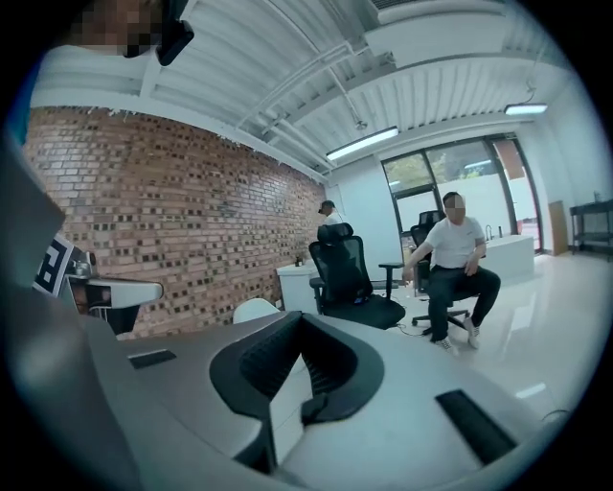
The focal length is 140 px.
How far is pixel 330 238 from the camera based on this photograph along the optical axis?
1.339 meters

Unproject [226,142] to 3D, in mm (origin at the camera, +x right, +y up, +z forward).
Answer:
(-919, 1155, 1395)

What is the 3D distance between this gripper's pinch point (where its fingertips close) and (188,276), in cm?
131.1

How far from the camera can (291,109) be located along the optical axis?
1.599 metres

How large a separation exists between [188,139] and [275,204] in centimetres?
129.3

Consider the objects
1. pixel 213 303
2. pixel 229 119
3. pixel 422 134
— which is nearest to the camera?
pixel 213 303

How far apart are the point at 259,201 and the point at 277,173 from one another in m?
0.660

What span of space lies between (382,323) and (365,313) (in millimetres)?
151

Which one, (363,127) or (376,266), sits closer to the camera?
(363,127)

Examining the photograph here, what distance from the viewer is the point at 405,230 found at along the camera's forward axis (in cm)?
258.9

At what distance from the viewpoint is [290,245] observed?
6.774 feet

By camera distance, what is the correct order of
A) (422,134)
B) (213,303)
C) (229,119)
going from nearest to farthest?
(213,303) → (229,119) → (422,134)

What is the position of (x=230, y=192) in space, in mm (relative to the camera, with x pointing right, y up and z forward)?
(-792, 510, 1409)

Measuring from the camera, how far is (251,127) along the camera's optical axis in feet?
5.639

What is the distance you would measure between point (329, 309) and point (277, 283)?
0.906m

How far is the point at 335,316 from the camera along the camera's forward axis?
89.1 cm

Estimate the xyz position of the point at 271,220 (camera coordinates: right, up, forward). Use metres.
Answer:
(-0.425, 0.258, 1.840)

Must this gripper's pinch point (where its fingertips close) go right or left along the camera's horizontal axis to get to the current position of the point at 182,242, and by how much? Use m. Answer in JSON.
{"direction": "left", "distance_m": 0.995}

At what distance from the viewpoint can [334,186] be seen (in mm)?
3160

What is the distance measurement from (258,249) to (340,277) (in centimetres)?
95.6

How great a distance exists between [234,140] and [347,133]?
1.916 m

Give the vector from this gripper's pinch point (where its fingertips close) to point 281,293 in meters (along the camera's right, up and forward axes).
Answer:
(-0.289, -0.642, 1.666)

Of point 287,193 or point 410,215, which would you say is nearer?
point 287,193

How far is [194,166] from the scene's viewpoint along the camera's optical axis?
3.603 feet

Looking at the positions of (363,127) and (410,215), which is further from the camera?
(410,215)

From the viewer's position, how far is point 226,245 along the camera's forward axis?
1.308 metres

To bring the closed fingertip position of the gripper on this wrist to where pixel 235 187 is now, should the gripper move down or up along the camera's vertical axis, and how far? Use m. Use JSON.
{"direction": "up", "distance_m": 0.633}
